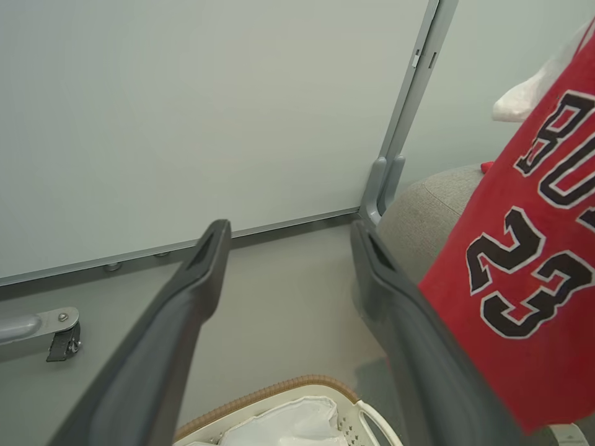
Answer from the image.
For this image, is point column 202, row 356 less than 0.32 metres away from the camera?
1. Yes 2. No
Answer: 2
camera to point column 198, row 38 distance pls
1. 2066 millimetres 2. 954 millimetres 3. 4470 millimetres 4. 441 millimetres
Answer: 4
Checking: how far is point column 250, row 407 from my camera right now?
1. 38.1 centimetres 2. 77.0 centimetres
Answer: 1
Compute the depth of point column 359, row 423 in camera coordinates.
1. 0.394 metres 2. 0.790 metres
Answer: 1
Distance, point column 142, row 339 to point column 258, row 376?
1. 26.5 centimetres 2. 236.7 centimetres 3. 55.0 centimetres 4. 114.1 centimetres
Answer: 3
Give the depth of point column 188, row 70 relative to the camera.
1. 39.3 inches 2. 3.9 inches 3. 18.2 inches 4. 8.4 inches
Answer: 3
